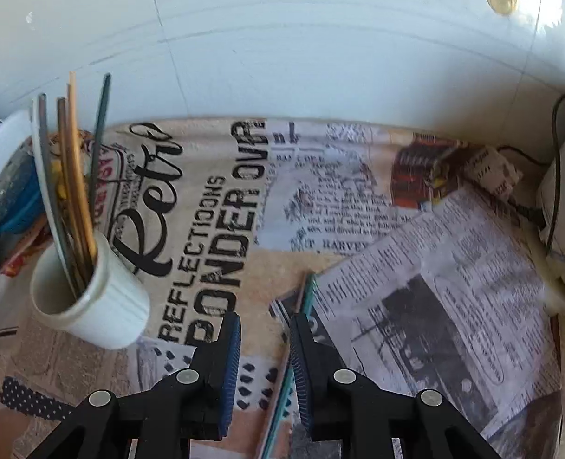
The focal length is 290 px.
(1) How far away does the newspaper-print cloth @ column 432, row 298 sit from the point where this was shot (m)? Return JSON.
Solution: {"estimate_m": 0.246}
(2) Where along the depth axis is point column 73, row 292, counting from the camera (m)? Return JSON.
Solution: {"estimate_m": 0.210}
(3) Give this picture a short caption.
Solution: Chopsticks on a newspaper-print surface
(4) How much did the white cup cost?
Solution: Can't tell from the photo
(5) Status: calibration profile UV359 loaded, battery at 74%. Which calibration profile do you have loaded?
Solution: Calibration profile UV359 is loaded.
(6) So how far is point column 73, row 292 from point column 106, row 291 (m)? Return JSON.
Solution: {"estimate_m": 0.076}
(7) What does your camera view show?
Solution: My dark gripper fingers are over a newspaper-print surface with two thin sticks lying between them, and a white cup holding more sticks stands to the left.
